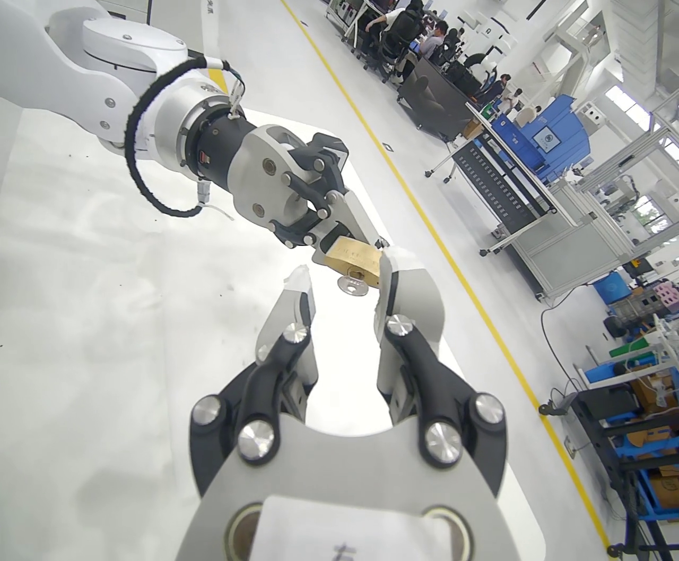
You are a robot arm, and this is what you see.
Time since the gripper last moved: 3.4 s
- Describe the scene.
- Two robot grippers meet over a white surface, and the far one, on a white arm, holds a brass padlock. Behind them is a bright lab or workshop with people seated at desks, carts and cluttered shelves.
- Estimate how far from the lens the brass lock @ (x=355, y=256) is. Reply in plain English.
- About 0.19 m from the camera.
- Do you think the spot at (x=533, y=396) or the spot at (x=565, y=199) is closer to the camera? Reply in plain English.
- The spot at (x=533, y=396) is closer to the camera.
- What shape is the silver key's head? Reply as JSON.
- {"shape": "round"}
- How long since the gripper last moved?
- 3.4 s
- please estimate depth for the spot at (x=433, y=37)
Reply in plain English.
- The depth is 4.11 m.
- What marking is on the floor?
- A long, straight yellow line runs across the pale floor.
